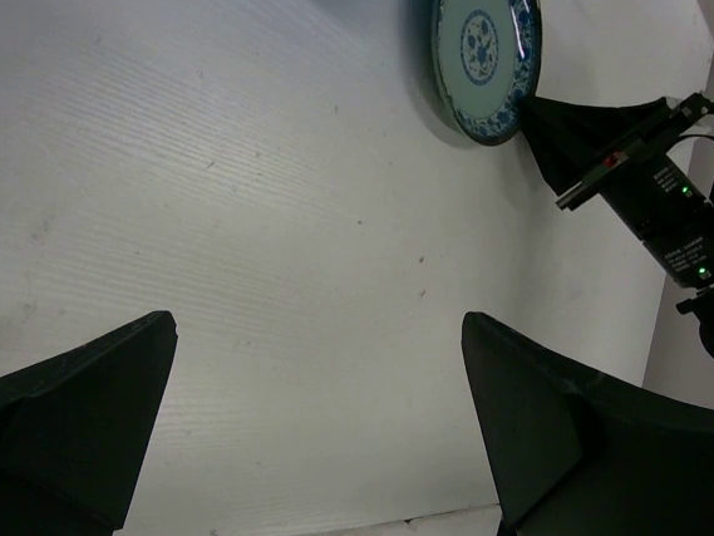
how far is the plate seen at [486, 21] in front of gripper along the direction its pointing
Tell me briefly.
11.6 in more.
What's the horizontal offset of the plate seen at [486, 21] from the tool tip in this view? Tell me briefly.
Maybe 4.5 in right.
